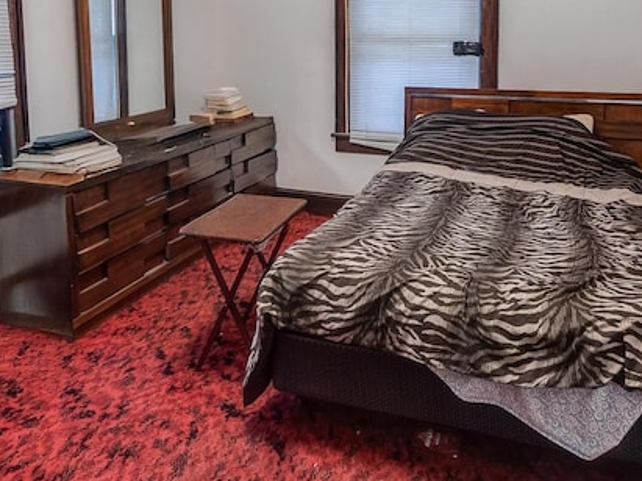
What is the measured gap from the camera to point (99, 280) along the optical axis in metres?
3.12

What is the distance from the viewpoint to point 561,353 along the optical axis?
1.93 metres

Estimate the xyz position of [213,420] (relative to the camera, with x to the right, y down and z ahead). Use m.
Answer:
(-0.36, 0.61, 2.42)

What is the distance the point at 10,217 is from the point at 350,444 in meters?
1.74

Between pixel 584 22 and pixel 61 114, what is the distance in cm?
280

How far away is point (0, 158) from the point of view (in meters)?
3.15

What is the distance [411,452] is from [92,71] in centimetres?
248

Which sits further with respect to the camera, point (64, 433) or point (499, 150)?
point (499, 150)

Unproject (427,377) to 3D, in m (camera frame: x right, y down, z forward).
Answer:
(0.31, 0.40, 2.13)

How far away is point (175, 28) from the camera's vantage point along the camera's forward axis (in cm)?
437

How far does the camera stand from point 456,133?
145 inches

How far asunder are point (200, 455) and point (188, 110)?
286 centimetres

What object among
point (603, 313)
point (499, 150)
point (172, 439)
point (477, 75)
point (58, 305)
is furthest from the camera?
point (477, 75)

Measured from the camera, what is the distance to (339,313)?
216cm

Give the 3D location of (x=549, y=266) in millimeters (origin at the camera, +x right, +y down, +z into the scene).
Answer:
(701, 78, 2267)

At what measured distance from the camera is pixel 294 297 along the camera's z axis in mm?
2220

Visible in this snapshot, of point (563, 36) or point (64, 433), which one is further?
point (563, 36)

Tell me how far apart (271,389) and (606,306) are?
3.90 feet

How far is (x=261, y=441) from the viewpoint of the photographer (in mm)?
2308

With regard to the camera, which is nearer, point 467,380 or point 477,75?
point 467,380

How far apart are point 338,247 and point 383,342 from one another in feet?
1.33

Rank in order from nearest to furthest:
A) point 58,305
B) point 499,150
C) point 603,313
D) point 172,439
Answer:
1. point 603,313
2. point 172,439
3. point 58,305
4. point 499,150

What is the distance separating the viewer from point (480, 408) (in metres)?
2.08
